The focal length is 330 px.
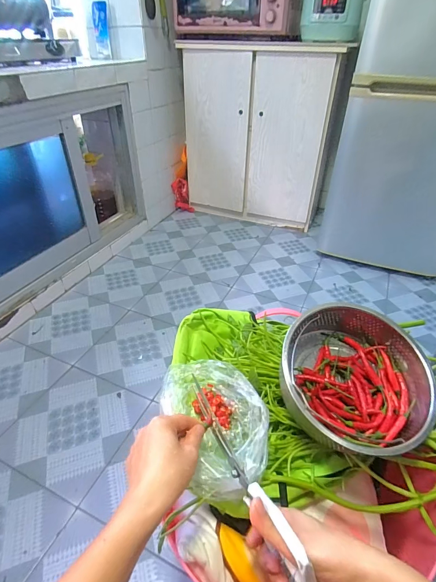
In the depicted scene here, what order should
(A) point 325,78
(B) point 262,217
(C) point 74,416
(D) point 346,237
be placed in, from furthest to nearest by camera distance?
(B) point 262,217 → (D) point 346,237 → (A) point 325,78 → (C) point 74,416

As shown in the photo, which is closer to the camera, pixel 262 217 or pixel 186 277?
pixel 186 277

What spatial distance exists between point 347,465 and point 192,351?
0.27 metres

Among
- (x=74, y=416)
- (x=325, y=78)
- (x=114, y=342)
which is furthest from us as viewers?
(x=325, y=78)

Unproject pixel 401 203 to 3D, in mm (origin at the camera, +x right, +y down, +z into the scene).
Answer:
(708, -339, 1277)

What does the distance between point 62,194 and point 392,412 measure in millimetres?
1230

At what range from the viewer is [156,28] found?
4.440 ft

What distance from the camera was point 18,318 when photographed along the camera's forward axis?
44.44 inches

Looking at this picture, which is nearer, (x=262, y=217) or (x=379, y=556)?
(x=379, y=556)

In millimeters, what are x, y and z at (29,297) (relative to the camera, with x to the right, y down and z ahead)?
(-664, 23, 1161)

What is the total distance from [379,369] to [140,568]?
586mm

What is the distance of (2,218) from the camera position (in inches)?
42.15

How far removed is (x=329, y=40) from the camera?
4.178 ft

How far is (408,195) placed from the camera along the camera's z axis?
49.17 inches

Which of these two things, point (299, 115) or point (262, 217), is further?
point (262, 217)

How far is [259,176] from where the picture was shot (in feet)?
5.27

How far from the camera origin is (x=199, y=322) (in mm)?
574

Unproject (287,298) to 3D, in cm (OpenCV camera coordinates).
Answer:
(27.3, 3.1, 129.3)

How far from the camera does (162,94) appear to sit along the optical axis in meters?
1.49

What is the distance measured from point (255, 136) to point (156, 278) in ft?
2.61

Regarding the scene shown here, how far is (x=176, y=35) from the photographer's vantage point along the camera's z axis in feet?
4.63

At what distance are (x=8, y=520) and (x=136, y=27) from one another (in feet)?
5.45

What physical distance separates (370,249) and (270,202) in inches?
20.80
